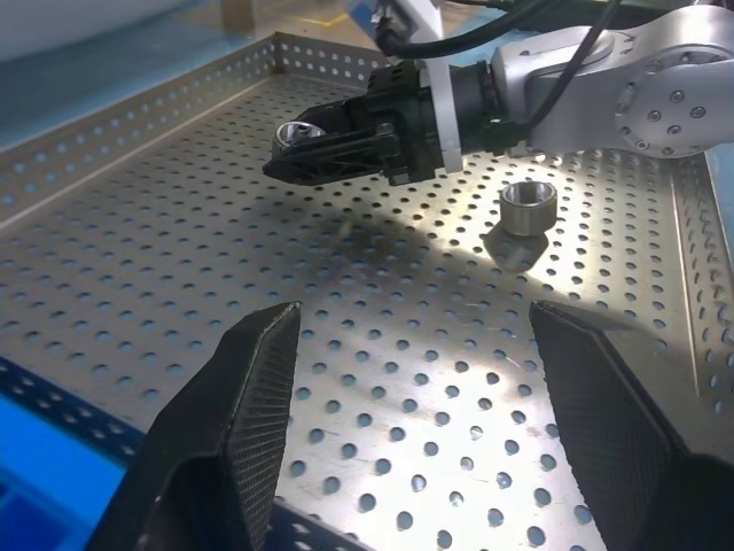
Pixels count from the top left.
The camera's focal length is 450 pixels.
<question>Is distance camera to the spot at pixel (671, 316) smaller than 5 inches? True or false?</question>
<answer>False</answer>
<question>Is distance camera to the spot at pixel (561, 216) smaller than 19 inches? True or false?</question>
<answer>True</answer>
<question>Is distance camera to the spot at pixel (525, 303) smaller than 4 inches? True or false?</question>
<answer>False</answer>
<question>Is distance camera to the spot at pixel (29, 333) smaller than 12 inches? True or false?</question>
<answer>True</answer>
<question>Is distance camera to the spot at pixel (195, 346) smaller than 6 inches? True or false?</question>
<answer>False</answer>
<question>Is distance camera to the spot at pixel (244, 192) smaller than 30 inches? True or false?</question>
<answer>True</answer>
